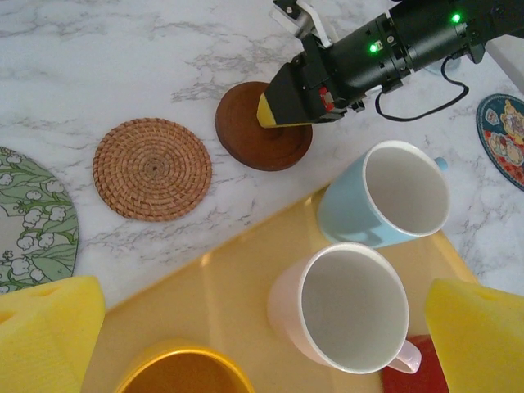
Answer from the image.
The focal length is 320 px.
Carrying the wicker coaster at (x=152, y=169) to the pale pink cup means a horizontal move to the right in the frame.
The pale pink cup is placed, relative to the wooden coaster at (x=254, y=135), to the right in this shot.
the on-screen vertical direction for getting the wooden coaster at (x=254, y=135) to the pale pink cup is down
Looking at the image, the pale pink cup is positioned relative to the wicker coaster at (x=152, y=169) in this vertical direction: down.
